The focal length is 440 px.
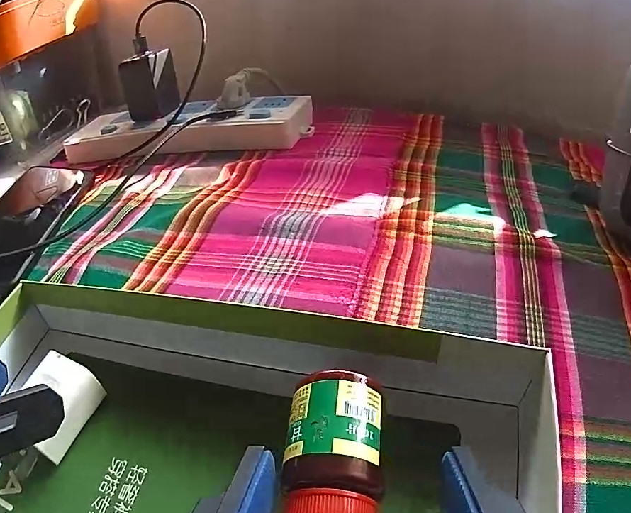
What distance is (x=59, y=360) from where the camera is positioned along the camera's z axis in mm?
161

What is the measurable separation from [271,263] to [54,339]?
0.412 ft

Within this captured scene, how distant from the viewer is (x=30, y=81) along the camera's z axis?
17.39 inches

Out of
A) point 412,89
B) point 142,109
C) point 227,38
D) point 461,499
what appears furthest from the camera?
point 227,38

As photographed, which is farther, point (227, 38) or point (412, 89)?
point (227, 38)

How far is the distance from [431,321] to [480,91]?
0.317 m

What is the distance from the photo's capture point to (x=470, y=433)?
0.141m

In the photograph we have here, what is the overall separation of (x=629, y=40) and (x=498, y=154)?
20.5 centimetres

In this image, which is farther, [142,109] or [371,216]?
[142,109]

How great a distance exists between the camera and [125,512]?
12.7 centimetres

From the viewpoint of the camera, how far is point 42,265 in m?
0.261

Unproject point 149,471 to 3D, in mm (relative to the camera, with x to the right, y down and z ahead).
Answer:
(-64, 77, 140)

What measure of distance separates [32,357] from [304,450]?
16.7 centimetres

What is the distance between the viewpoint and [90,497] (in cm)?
13.2

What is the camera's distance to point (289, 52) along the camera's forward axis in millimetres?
461

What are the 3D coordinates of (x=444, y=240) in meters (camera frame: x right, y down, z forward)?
(0.072, -0.010, 0.240)

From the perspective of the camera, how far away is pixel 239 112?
36.5cm

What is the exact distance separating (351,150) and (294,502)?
0.286 m

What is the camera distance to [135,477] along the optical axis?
0.454ft

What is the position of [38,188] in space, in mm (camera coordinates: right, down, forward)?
(-238, -71, 322)

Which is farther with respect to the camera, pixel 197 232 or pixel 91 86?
pixel 91 86

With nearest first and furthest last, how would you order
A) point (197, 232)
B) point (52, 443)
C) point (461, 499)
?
point (461, 499), point (52, 443), point (197, 232)
